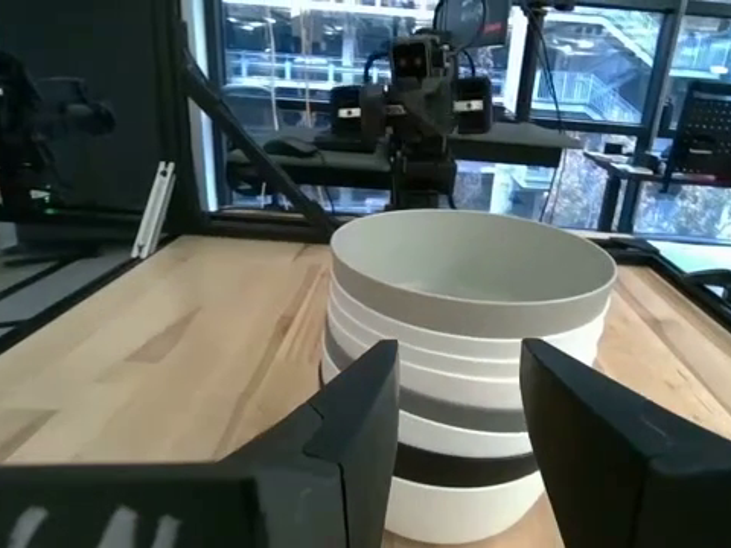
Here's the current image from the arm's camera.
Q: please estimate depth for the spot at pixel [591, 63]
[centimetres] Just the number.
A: 326.2
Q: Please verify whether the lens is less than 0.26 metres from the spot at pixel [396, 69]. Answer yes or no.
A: no
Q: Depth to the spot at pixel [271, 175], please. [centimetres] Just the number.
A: 73.7
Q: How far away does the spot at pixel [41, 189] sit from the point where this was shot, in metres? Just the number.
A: 0.797
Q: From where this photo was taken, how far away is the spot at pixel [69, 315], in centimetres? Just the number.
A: 52.0
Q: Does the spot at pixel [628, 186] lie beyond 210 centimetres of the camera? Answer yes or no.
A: yes
